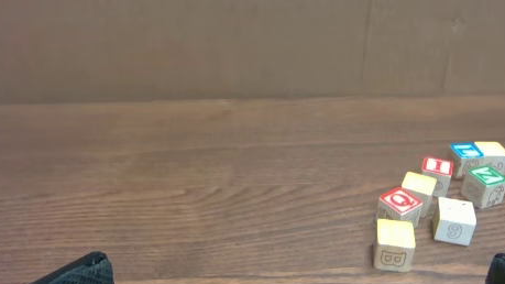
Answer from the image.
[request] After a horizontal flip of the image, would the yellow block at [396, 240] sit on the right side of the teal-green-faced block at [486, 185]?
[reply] yes
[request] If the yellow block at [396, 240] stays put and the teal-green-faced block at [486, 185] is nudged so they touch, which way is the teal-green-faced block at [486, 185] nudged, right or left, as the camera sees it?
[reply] left
